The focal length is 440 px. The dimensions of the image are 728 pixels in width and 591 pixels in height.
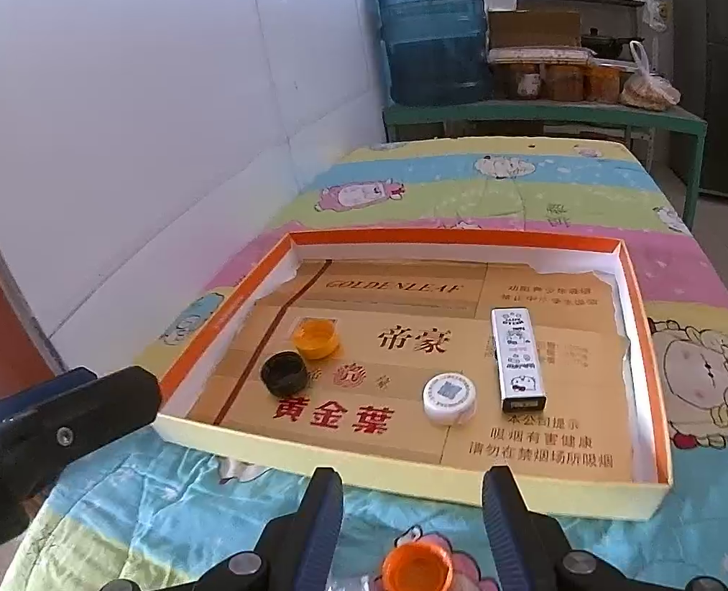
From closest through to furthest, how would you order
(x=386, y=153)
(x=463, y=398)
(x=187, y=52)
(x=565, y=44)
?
(x=463, y=398), (x=187, y=52), (x=386, y=153), (x=565, y=44)

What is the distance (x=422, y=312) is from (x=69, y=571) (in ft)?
1.007

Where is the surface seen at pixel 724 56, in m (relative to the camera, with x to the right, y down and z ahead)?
(1.463, -1.136, 1.212)

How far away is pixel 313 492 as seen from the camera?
0.337 ft

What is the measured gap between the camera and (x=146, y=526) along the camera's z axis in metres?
0.214

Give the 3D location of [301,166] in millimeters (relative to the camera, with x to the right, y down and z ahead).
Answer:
(-99, -201, 664)

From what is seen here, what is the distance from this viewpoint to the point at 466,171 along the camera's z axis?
1.920 feet

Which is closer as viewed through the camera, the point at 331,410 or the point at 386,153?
the point at 331,410

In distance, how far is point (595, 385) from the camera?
9.21 inches

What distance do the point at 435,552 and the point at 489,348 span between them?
142mm

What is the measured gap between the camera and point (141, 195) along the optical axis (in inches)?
14.54

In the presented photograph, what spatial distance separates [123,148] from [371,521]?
1.194 feet

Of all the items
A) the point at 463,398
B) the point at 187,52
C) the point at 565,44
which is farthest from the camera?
the point at 565,44

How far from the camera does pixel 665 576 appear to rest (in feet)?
0.436

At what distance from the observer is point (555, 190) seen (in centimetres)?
49.2

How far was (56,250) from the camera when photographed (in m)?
0.283

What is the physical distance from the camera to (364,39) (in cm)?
91.1

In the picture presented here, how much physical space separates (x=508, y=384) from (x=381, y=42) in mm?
1069

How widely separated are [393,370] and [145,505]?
0.601ft

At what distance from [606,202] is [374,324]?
0.331 metres

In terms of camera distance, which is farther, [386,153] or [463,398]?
[386,153]

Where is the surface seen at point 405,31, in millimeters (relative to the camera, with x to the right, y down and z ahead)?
(82, -672, 965)

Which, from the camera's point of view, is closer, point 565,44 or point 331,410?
point 331,410
